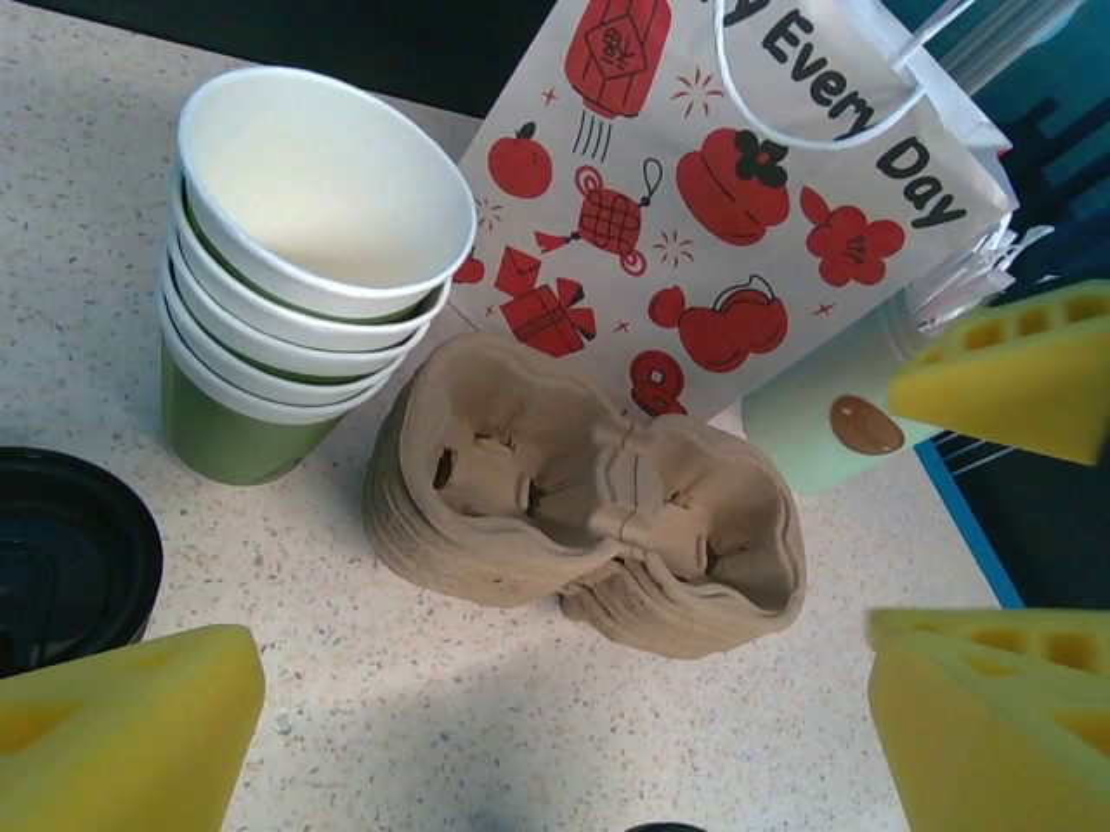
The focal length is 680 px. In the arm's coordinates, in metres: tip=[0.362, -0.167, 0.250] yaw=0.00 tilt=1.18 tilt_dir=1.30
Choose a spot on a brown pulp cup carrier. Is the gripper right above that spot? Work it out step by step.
Brown pulp cup carrier: pixel (590, 494)
Where the gripper would land: (233, 808)
Gap right in the image ≈ 0.101 m
Gap up in the image ≈ 0.122 m
Image right, in the arm's axes = (cos(yaw), sin(yaw)) = (cos(0.00), sin(0.00)) = (1.000, 0.000)
Image up, in the arm's axes = (-sin(yaw), cos(yaw)) = (0.000, 1.000)
Move = gap right × image right + gap up × image up = 0.101 × (1.000, 0.000) + 0.122 × (0.000, 1.000) = (0.101, 0.122) m
Goal = tip + move = (0.362, -0.167) + (0.101, 0.122) = (0.463, -0.045) m
Length of the move = √(0.101² + 0.122²) = 0.158 m
Lined up (within 0.02 m)? 0.158 ≥ 0.02, so no
